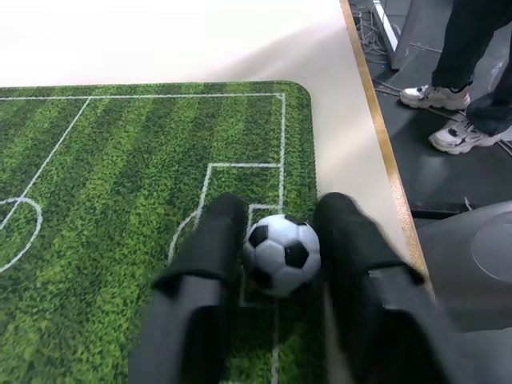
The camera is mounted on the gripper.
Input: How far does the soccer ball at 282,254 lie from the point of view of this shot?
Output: 3.1 in
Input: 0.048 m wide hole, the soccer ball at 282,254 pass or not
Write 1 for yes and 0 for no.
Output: 1
